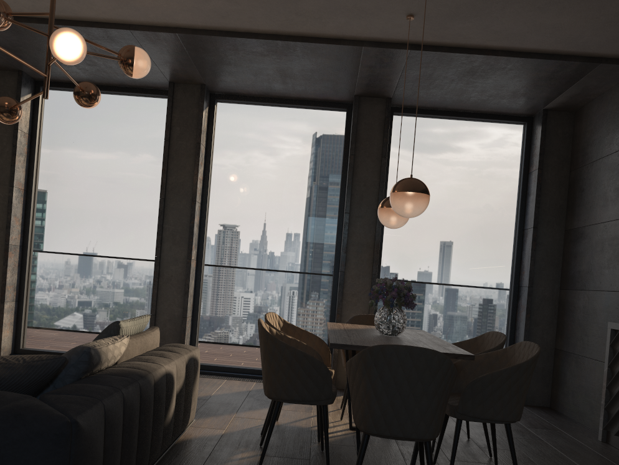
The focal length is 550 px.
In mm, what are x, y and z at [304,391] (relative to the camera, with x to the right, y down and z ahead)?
(-26, 895, 3043)

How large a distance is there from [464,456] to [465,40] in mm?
3121

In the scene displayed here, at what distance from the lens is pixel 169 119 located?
5.78 meters

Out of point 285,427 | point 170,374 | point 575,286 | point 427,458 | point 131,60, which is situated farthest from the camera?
point 575,286

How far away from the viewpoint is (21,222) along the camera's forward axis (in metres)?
5.92

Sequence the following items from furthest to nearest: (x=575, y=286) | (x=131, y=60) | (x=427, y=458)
(x=575, y=286)
(x=131, y=60)
(x=427, y=458)

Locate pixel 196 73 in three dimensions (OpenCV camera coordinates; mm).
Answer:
(-1102, -1541, 5516)

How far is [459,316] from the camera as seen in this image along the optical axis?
5841mm

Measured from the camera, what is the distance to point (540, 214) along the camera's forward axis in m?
5.65

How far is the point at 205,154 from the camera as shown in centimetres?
601

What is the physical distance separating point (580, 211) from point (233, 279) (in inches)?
140

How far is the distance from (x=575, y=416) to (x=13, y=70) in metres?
6.52

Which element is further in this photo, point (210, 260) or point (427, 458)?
point (210, 260)

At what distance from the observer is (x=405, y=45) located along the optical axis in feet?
15.1

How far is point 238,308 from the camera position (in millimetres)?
5898

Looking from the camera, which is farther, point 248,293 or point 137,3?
point 248,293

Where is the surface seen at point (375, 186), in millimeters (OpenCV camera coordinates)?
(673, -464, 5712)

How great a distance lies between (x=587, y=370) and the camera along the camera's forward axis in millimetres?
4819

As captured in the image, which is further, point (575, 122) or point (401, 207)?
point (575, 122)

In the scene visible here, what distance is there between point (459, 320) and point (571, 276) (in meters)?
1.18

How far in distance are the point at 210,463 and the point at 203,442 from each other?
1.30ft

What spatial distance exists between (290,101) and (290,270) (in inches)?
70.8

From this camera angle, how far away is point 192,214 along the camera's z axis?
5.69 meters
